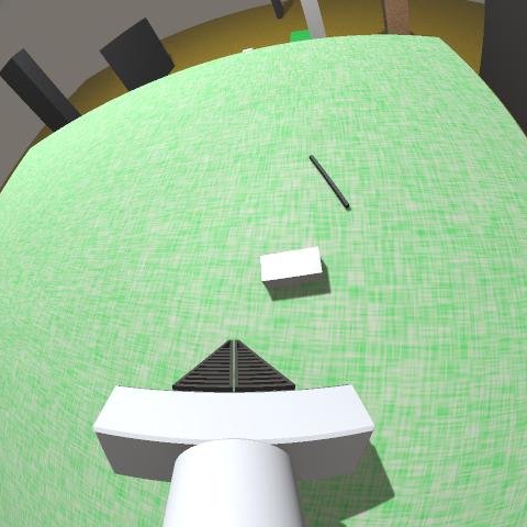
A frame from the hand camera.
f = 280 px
<question>need to line the fingers up with the driver bit, which way, left or right?
A. left
B. right</question>
<answer>B. right</answer>
<question>To line the hand up with the block, how far left or right, and how far up or down?
A. right 37mm, up 47mm
B. left 37mm, up 47mm
C. left 37mm, down 47mm
D. right 37mm, down 47mm</question>
<answer>A. right 37mm, up 47mm</answer>
<question>Need to align with the point at column 311, row 279: what's my horizontal and vertical correction?
A. right 50mm, down 40mm
B. left 50mm, up 40mm
C. right 50mm, up 40mm
D. left 50mm, down 40mm</question>
<answer>C. right 50mm, up 40mm</answer>
<question>How much further along its pointing direction must the tool tip go to reach the level of the driver bit?
A. 112mm
B. 185mm
C. 68mm
D. 41mm</question>
<answer>C. 68mm</answer>
